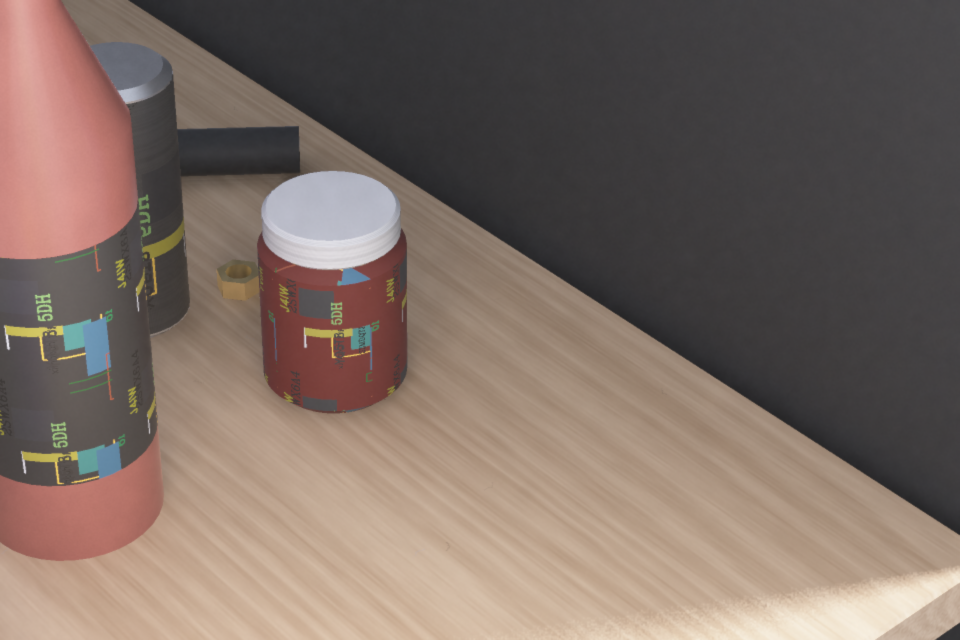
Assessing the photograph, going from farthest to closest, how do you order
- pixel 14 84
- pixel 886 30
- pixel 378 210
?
1. pixel 378 210
2. pixel 886 30
3. pixel 14 84

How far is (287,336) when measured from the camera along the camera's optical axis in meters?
0.97

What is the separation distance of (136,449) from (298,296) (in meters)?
0.10

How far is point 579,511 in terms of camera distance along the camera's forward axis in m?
0.94

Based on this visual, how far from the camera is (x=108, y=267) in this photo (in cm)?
84.2

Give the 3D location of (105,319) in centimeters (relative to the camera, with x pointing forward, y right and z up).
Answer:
(85.3, -14.5, 0.0)

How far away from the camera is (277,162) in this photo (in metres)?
1.15

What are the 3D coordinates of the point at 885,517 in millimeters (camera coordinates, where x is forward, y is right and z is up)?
(941, 173, -84)

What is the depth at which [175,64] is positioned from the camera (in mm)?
1255

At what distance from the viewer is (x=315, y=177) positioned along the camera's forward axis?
980 millimetres

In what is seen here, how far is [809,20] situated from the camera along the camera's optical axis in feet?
2.97

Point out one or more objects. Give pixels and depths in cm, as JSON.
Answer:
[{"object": "jar", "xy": [333, 291], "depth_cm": 94.8}]

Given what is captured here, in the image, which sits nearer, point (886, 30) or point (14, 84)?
point (14, 84)

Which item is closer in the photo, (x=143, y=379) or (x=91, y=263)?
(x=91, y=263)

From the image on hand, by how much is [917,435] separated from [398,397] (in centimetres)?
23.3

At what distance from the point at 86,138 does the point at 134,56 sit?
0.599 ft

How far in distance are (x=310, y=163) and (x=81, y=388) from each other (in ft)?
1.09

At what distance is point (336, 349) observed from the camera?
96.6 cm
